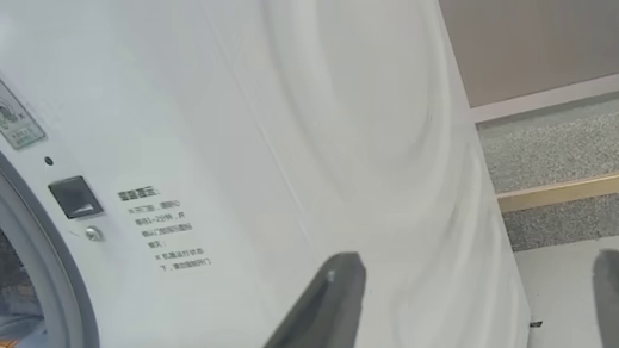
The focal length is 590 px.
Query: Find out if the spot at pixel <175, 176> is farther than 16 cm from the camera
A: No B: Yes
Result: B
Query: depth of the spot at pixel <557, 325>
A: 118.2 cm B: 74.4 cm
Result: B
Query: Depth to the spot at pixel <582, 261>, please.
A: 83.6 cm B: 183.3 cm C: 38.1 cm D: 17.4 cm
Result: A
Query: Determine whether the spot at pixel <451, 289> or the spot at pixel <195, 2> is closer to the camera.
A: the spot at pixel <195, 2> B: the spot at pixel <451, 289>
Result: A
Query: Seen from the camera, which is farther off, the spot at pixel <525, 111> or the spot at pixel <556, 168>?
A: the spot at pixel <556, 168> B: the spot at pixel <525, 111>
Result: B
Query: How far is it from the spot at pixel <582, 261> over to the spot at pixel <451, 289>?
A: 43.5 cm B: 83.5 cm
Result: A
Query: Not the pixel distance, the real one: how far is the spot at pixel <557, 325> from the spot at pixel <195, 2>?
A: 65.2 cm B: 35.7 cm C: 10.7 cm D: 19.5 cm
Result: A
